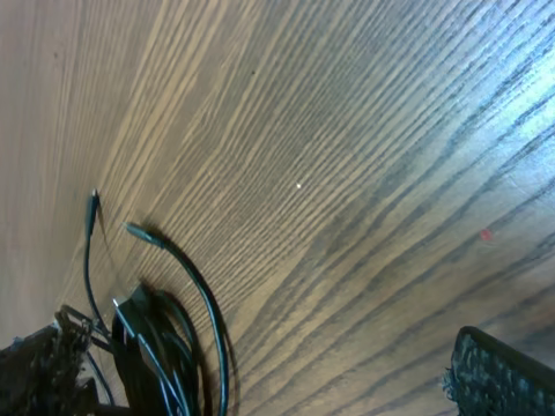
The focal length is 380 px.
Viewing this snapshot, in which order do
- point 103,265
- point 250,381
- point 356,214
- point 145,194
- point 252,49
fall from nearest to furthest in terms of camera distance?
1. point 356,214
2. point 252,49
3. point 250,381
4. point 145,194
5. point 103,265

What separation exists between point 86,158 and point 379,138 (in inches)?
11.51

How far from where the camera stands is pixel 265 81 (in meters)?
0.17

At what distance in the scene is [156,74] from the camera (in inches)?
8.98

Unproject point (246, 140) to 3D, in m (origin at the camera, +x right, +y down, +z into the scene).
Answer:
(-0.015, -0.032, 0.179)

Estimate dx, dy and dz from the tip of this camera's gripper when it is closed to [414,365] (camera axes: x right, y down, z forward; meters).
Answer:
(0.050, 0.022, 0.039)

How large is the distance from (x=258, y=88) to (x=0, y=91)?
1.893 feet

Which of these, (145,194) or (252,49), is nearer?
(252,49)

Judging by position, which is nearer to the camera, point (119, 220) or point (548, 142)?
point (548, 142)

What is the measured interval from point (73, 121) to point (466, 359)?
0.36 meters

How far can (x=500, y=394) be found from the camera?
0.08 m

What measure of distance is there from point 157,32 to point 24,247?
0.52 m

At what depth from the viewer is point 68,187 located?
0.38 meters

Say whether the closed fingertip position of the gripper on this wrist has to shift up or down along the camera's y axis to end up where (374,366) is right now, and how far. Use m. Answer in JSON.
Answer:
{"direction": "down", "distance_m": 0.027}

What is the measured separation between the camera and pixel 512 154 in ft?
0.34

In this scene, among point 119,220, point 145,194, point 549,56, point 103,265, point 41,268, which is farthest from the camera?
point 41,268

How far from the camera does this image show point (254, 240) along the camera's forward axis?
0.607ft

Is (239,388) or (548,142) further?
(239,388)

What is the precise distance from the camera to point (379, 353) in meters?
0.14

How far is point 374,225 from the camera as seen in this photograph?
137 mm

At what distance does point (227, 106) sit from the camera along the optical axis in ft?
0.61

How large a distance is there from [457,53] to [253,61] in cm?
8.9

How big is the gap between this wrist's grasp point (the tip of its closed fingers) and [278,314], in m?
0.09

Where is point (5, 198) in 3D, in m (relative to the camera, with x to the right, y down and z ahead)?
(-0.475, -0.017, 0.642)

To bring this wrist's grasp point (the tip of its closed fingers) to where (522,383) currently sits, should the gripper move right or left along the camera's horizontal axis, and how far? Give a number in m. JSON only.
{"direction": "right", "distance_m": 0.048}

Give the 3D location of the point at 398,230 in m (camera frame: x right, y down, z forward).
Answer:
(0.042, 0.008, 0.131)

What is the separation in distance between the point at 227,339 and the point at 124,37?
20.8cm
